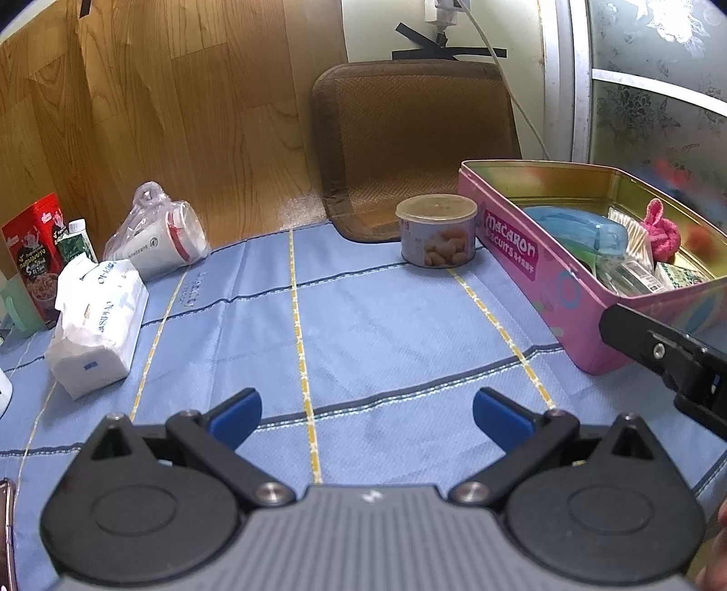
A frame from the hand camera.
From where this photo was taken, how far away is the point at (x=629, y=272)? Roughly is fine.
Close to 241mm.
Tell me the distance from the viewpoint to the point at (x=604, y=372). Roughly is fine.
202mm, roughly.
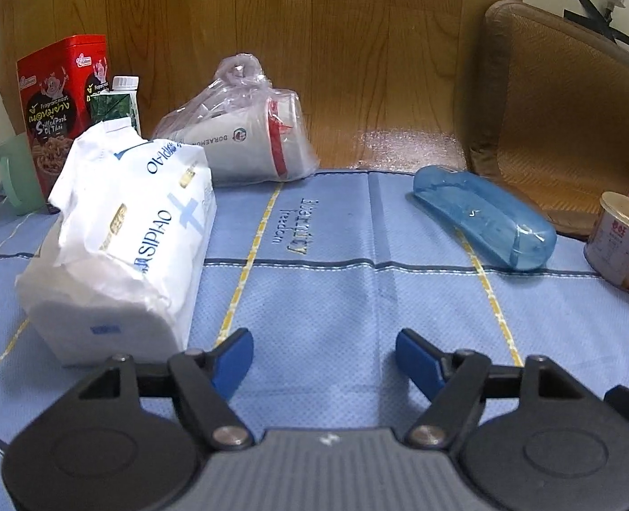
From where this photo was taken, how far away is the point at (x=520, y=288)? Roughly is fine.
Close to 187mm.
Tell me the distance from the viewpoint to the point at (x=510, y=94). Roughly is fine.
311mm, roughly.
